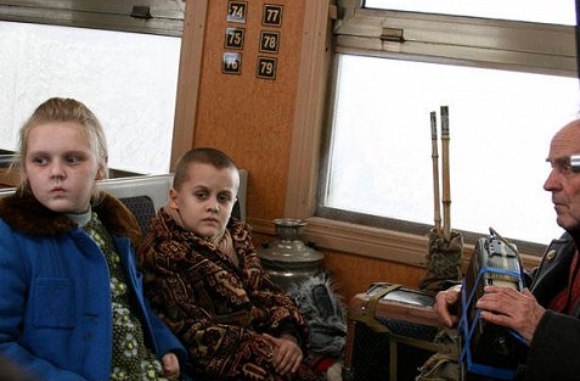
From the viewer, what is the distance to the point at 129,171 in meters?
3.76

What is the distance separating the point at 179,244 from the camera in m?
2.30

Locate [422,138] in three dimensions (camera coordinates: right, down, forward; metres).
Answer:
(0.52, -0.21, 3.19)

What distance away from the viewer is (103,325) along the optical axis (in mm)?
1910

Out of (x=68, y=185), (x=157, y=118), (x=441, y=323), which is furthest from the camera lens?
(x=157, y=118)

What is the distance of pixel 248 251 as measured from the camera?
2.56 meters

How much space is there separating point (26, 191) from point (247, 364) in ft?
2.54

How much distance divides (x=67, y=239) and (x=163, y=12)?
184 centimetres

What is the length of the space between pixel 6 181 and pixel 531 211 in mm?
2382

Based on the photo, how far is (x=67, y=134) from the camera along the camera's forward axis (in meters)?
1.95

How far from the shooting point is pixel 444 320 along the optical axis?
221 cm

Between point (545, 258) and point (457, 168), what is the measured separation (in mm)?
1076

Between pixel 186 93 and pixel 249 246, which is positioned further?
pixel 186 93

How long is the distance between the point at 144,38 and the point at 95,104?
1.35 ft

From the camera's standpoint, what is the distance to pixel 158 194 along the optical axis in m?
2.74

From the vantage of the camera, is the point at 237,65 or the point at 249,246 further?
the point at 237,65

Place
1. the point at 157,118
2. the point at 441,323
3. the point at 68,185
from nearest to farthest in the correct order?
the point at 68,185 < the point at 441,323 < the point at 157,118

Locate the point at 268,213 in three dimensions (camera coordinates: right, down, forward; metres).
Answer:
(-0.09, 0.09, 3.33)

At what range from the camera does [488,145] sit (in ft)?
10.1

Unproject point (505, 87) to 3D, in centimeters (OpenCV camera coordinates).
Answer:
(81, -39, 303)

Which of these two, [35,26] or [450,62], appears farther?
[35,26]

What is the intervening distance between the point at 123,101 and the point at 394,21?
4.41ft

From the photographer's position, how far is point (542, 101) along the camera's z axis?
2980 mm
